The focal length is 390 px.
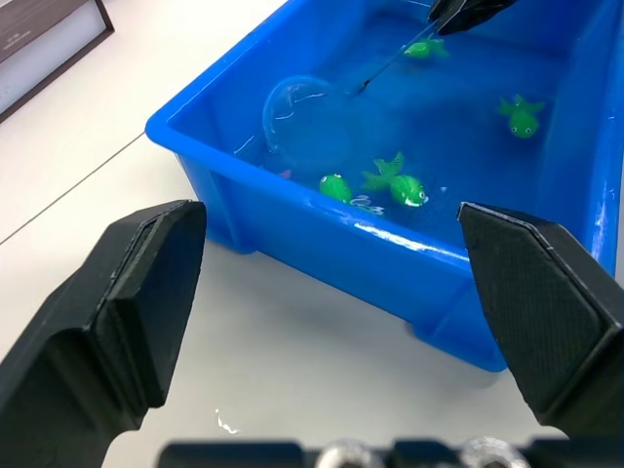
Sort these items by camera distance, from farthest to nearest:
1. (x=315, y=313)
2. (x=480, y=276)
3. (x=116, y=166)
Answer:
(x=116, y=166) → (x=315, y=313) → (x=480, y=276)

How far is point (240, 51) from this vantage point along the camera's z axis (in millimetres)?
209

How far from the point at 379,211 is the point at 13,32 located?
13.82 inches

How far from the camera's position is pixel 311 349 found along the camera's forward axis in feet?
0.630

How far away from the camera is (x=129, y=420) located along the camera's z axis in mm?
65

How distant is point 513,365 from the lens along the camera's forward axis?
75 mm

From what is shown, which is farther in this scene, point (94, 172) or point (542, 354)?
point (94, 172)

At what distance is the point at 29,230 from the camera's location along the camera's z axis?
0.247 m

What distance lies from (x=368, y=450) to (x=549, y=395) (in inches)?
1.44

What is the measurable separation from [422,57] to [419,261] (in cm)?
22.1

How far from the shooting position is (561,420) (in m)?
0.065

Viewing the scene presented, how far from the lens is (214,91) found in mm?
200

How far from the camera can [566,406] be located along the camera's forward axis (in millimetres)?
64

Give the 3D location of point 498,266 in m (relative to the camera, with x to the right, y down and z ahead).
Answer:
(0.039, 0.007, 0.081)

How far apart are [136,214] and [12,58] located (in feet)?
1.170

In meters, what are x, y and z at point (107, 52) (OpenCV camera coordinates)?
(-0.204, -0.181, 0.375)

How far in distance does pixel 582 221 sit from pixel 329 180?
0.409 ft

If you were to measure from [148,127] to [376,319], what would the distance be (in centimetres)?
14.6

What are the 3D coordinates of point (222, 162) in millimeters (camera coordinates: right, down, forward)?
(-39, -31, 163)

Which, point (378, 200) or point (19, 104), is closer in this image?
point (378, 200)

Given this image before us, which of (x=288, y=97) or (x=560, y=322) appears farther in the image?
(x=288, y=97)

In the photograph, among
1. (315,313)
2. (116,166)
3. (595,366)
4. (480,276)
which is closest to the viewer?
(595,366)

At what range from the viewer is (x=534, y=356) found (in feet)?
0.227
